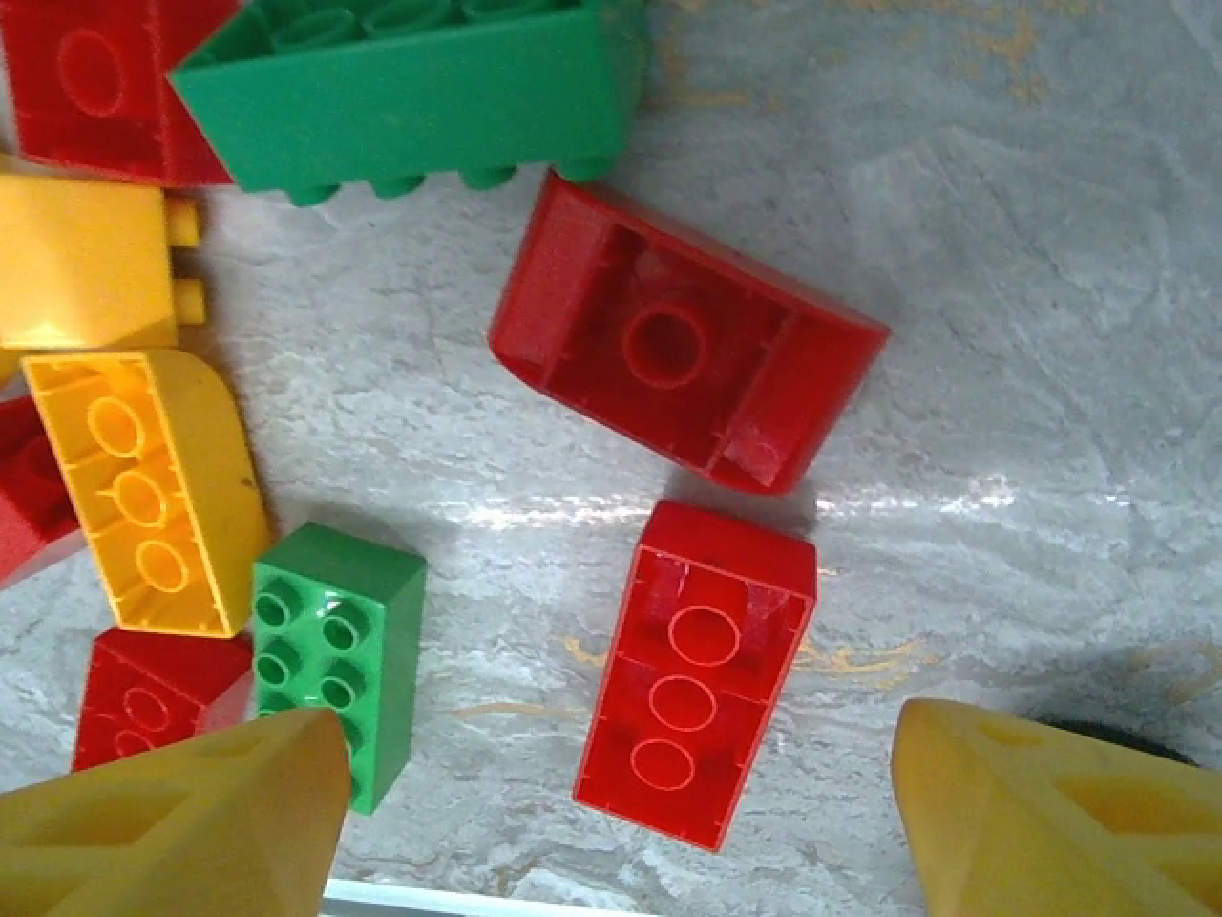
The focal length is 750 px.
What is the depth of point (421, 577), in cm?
16.8
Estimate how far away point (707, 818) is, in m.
0.150
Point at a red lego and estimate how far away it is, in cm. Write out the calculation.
Position in the image: (718, 600)
Endpoints: (613, 647), (776, 702)
Apparent size = √((776 - 613)² + (702 - 647)²) = 172 px
Real size ≈ 3.2 cm
Depth = focal length × real size / apparent size = 750 × 3.2 / 172 = 14.0 cm
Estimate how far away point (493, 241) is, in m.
0.140
